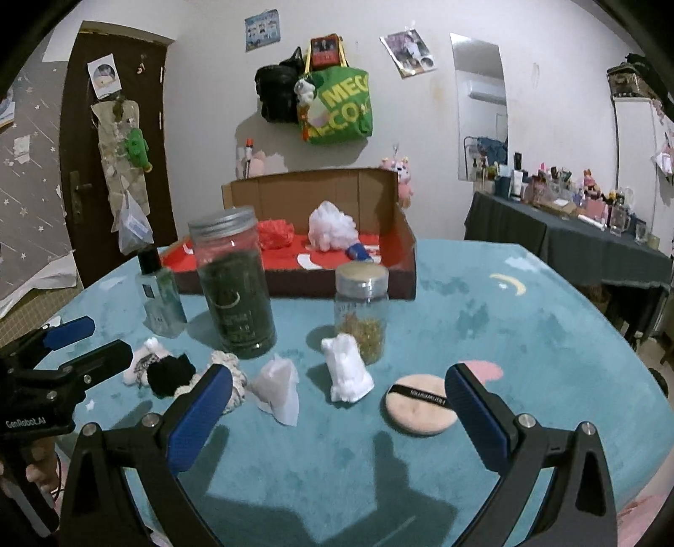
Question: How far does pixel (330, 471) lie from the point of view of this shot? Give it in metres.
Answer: 0.13 metres

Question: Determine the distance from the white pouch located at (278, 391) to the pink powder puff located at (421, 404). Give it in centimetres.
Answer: 10 centimetres

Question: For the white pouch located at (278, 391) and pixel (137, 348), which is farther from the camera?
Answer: pixel (137, 348)

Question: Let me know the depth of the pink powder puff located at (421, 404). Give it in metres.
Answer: 0.16 metres

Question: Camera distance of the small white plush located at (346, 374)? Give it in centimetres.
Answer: 17 centimetres

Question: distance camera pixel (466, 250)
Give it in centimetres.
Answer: 45 centimetres

